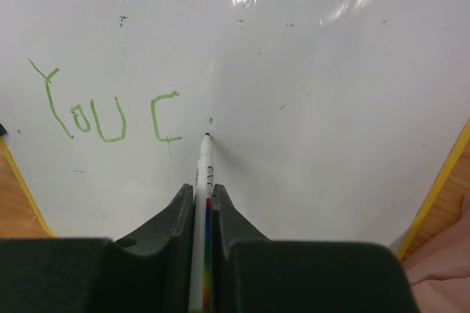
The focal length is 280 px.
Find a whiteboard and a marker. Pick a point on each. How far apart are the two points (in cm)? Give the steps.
Whiteboard: at (335, 84), depth ≈ 16.6 cm
Marker: at (200, 285), depth ≈ 9.7 cm
Difference in the image plane ≈ 11.6 cm
Depth difference = 16.6 − 9.7 = 6.9 cm
Straight-line distance = √(difference in the image plane² + depth difference²) = √(11.6² + 6.9²) = 13.5 cm
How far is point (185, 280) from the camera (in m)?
0.093
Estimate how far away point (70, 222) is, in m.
0.284
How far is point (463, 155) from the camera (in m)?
0.324
